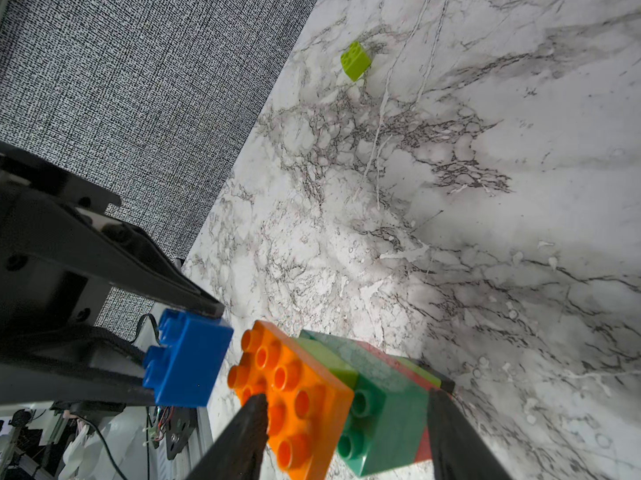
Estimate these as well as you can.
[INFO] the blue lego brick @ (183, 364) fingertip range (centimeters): 7
